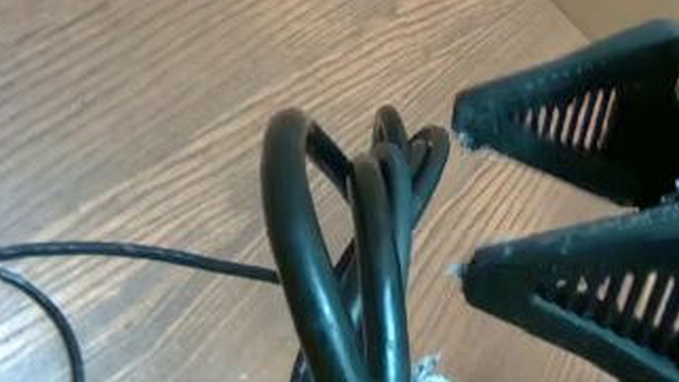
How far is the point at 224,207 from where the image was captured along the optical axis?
1.563ft

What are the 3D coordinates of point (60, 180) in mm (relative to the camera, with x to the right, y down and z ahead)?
(-168, -7, 434)

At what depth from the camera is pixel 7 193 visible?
16.40 inches

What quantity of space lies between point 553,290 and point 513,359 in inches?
15.44

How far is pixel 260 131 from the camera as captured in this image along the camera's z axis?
521mm

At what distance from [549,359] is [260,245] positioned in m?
0.251

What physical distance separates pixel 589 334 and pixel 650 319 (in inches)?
0.58

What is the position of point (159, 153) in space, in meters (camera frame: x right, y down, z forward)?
(-0.119, -0.026, 0.474)

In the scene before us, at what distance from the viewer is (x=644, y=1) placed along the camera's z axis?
2.486ft

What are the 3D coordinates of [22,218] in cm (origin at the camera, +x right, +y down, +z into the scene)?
(-18.1, 1.5, 41.4)

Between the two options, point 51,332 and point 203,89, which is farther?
point 203,89

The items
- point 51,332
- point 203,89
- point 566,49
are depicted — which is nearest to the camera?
point 51,332

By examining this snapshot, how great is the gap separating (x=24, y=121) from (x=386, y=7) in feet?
1.160

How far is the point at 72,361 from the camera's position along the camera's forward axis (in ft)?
1.272

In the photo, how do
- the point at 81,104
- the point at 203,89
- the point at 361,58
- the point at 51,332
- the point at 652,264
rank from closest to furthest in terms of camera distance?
the point at 652,264 < the point at 51,332 < the point at 81,104 < the point at 203,89 < the point at 361,58

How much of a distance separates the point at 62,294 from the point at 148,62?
18.4 cm

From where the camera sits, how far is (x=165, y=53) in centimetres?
51.6

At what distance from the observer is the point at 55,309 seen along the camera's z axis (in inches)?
15.56

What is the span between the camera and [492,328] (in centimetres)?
52.9

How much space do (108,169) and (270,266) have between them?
4.75 inches

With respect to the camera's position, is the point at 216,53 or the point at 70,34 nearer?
the point at 70,34

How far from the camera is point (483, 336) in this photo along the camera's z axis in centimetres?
52.2

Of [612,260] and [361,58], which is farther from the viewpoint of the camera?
[361,58]
